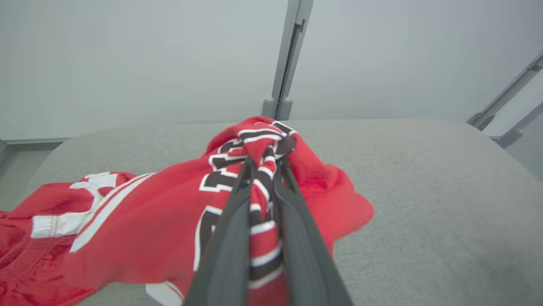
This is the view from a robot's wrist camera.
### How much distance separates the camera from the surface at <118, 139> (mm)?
That's 409 mm.

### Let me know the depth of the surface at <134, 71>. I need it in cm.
Depth: 60.5 cm.

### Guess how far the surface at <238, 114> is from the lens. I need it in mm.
Close to 786 mm.

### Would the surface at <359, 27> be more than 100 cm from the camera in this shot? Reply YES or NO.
NO

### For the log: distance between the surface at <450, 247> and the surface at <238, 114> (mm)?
Estimated: 683 mm.

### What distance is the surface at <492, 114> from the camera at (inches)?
The depth is 36.1 in.

